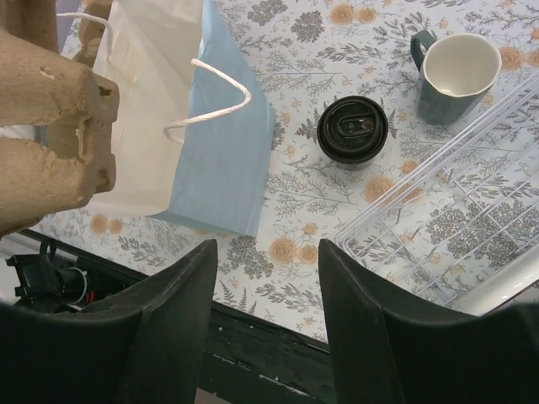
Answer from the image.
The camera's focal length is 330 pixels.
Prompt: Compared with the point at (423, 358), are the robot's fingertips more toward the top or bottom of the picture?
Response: Top

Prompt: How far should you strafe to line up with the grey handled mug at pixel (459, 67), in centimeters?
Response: Right 23.3cm

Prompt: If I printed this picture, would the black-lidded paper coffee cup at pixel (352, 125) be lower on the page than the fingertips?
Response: No

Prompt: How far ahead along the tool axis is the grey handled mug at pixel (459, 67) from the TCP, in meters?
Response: Roughly 0.309m

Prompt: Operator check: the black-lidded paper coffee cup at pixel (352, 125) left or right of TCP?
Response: Right

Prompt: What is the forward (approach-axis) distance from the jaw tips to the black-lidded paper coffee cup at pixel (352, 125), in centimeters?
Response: Roughly 26.2cm

